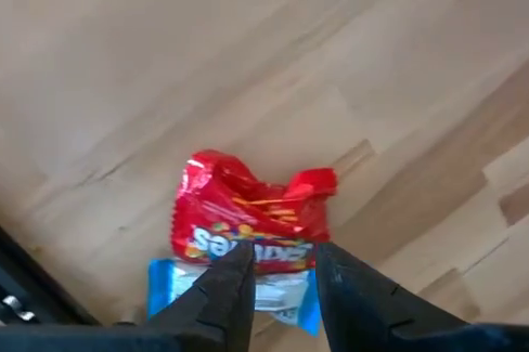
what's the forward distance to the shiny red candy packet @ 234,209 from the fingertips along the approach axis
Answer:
5.3 cm
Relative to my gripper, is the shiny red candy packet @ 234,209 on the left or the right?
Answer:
left
